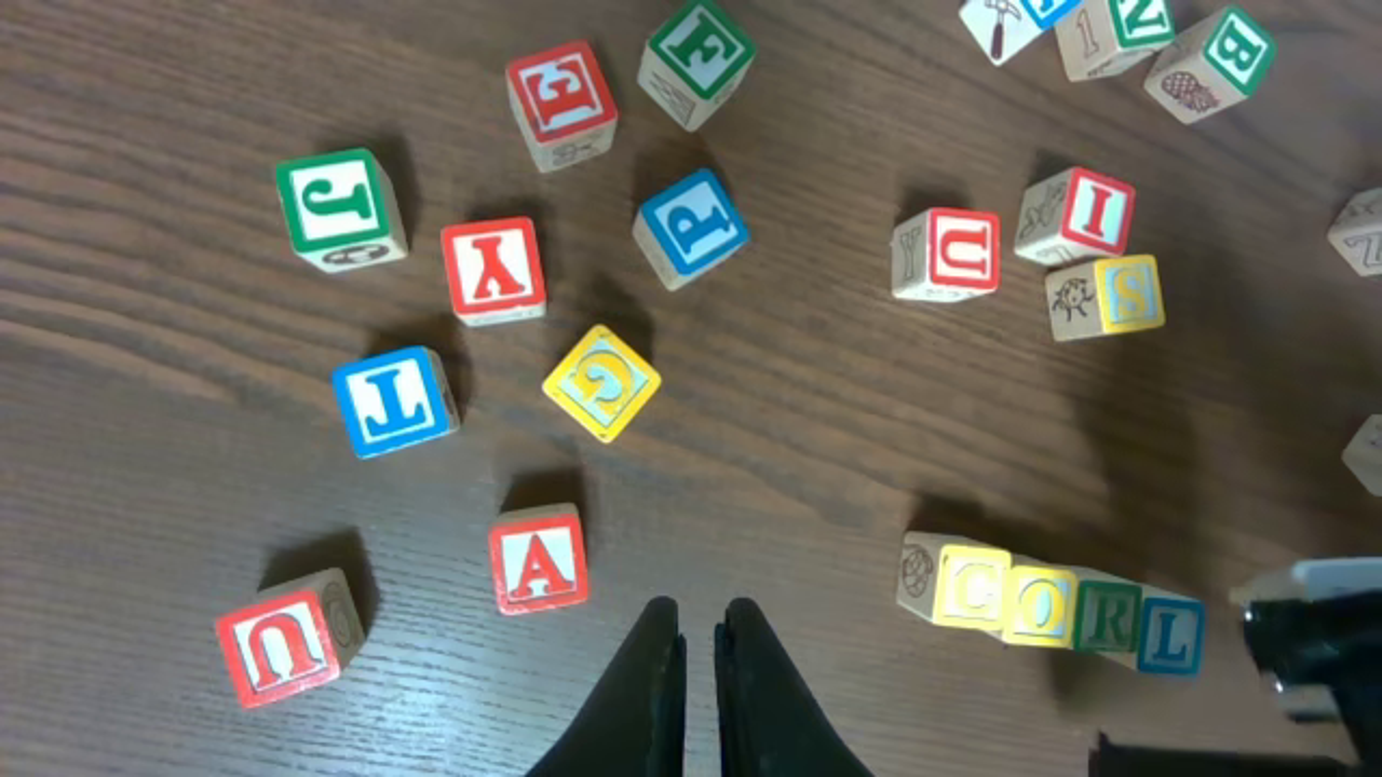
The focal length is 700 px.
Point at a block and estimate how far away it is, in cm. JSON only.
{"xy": [337, 197], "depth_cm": 22.3}
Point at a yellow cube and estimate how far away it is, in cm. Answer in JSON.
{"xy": [601, 385], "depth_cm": 23.8}
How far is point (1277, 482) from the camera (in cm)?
32.8
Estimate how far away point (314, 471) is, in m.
0.248
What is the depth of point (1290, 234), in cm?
33.4
